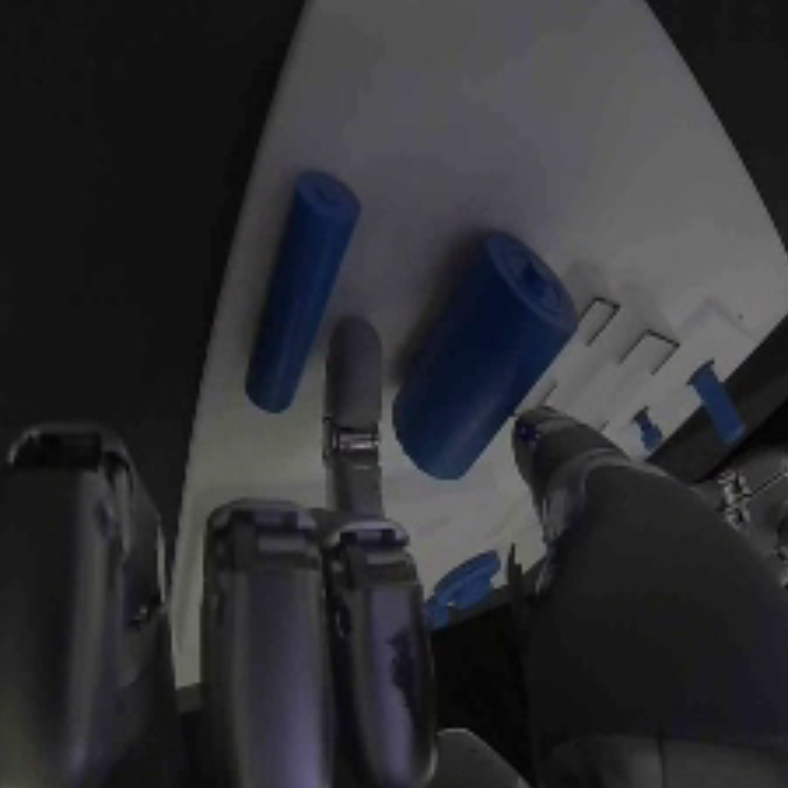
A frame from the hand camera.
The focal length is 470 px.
### If the image is turned a quarter turn counterclockwise, does the thinner blue cylinder located at (x=306, y=292) end up higher or lower than the thick blue cylinder located at (x=478, y=348)?
lower

### Which way should the wrist shift in the image, left or right, to go from hovering above the thick blue cylinder located at (x=478, y=348) to hovering above the thinner blue cylinder located at (x=306, y=292)?
left

